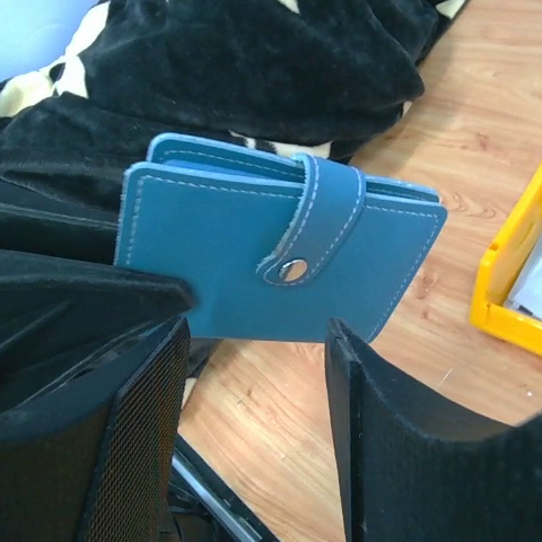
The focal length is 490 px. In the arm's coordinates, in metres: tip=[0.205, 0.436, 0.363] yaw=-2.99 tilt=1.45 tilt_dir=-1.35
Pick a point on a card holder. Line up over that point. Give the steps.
Card holder: at (296, 237)
Where the gripper would land: (464, 487)
Gap right in the image ≈ 0.020 m, ignoring height (the point only appears left of the landing spot because of the viewpoint)
Gap up in the image ≈ 0.020 m
Image right, in the arm's axes = (cos(yaw), sin(yaw)) = (cos(-2.99), sin(-2.99)) = (-0.989, -0.151)
Image up, in the arm's axes = (-sin(yaw), cos(yaw)) = (0.151, -0.989)
Move = gap right × image right + gap up × image up = 0.020 × (-0.989, -0.151) + 0.020 × (0.151, -0.989) = (-0.017, -0.023) m
Target = tip + move = (0.205, 0.436) + (-0.017, -0.023) = (0.188, 0.413) m
Distance to move = √((-0.017)² + (-0.023)²) = 0.029 m
Lined up to begin with (within 0.02 m)? 0.029 ≥ 0.02, so no
